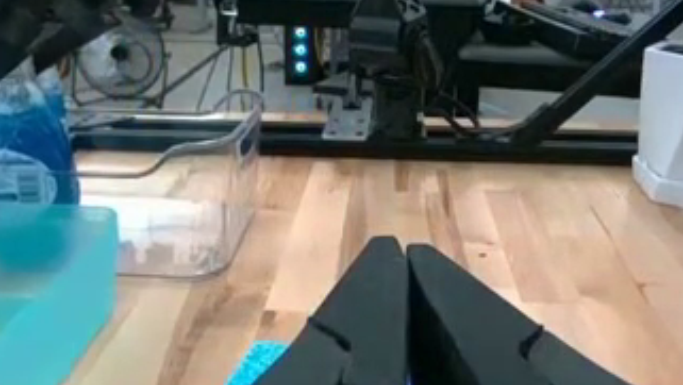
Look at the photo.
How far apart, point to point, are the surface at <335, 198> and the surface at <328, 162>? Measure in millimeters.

Approx. 110 mm.

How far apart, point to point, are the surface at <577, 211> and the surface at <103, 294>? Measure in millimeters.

Approx. 432 mm.

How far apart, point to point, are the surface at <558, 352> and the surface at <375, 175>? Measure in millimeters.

Approx. 665 mm.

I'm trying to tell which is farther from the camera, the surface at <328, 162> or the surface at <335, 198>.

The surface at <328, 162>.

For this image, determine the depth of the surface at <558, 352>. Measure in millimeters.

Approx. 71 mm.

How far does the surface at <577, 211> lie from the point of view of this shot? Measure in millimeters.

Approx. 655 mm.

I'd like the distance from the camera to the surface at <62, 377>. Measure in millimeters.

Approx. 419 mm.

